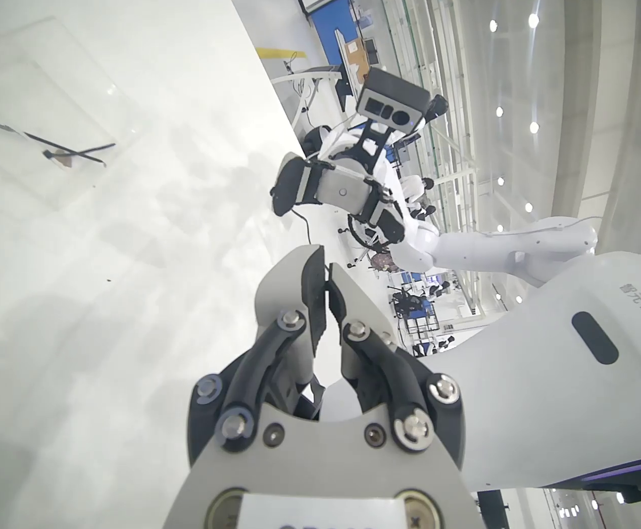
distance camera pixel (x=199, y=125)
About 31.9 centimetres.

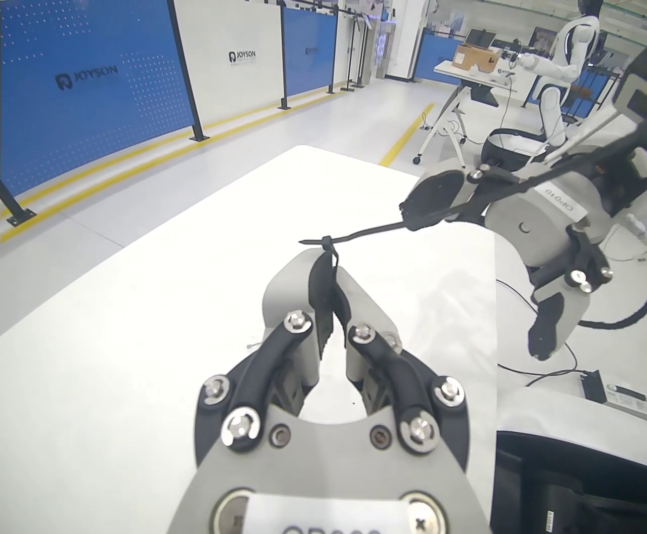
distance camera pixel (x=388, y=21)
About 417.6 centimetres.

